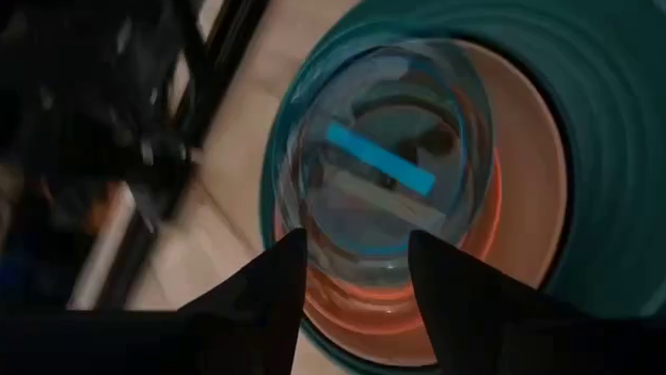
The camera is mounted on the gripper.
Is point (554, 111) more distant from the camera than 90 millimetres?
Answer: Yes
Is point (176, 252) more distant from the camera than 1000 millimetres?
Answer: No
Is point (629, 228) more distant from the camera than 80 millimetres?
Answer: Yes
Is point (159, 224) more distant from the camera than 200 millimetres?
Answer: Yes
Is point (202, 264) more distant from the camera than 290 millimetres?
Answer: Yes
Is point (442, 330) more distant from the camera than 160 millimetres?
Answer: No
